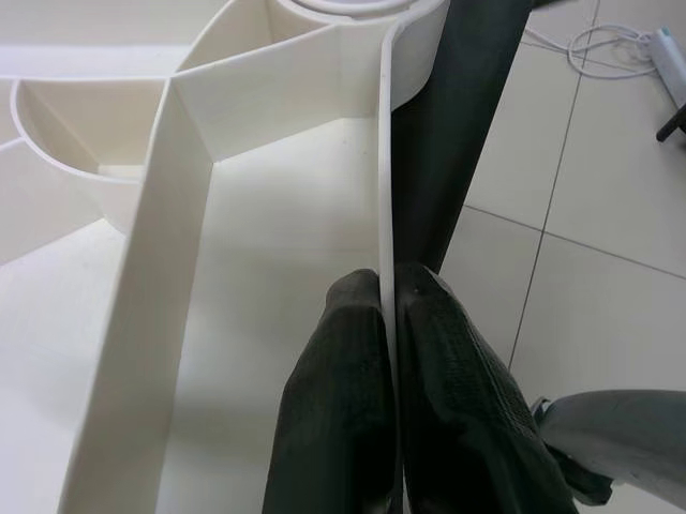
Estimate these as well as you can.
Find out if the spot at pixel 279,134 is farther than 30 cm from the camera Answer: No.
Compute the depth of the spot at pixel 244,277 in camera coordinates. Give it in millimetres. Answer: 144 mm.
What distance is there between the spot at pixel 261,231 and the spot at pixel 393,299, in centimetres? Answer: 8.4 cm.
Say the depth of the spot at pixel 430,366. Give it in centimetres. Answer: 6.3 cm.
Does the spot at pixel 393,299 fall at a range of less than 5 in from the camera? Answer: Yes.
